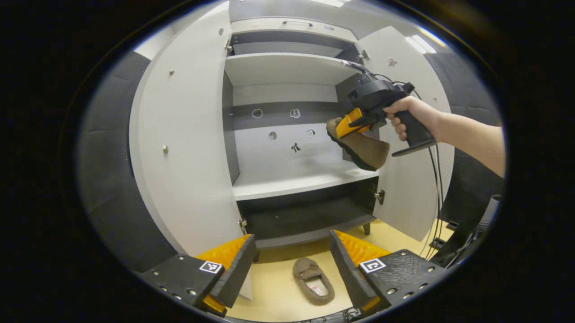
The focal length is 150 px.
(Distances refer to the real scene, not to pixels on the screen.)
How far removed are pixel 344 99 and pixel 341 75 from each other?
126 mm

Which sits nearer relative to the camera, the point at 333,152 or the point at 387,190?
the point at 387,190

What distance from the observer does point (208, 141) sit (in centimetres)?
21.2

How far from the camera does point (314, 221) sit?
0.456 m

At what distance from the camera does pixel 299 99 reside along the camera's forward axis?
0.549 meters

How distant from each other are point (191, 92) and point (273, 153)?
1.472 ft

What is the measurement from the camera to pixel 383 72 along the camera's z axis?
0.285 meters

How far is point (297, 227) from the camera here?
43.5 cm

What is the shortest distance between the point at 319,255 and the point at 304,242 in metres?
0.107

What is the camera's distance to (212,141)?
232 millimetres

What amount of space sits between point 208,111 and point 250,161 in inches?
14.78

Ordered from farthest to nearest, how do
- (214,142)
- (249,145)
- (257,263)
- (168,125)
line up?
1. (249,145)
2. (257,263)
3. (214,142)
4. (168,125)

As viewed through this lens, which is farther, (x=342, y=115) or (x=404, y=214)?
(x=342, y=115)

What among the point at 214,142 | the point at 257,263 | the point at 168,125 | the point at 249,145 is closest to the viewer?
the point at 168,125

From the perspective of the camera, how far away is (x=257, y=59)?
0.321 m

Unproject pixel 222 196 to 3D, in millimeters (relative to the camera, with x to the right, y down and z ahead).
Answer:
(-123, 71, 244)

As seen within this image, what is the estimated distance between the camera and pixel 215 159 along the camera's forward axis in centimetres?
24.0

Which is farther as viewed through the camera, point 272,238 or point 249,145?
point 249,145

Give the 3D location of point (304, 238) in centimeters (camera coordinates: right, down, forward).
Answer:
(5.2, 25.7, 37.6)

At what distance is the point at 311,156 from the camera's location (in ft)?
1.994

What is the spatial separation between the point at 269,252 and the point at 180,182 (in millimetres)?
460

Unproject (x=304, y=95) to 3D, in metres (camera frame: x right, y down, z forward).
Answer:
(0.072, -0.332, 0.549)

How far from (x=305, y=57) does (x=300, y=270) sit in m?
0.739
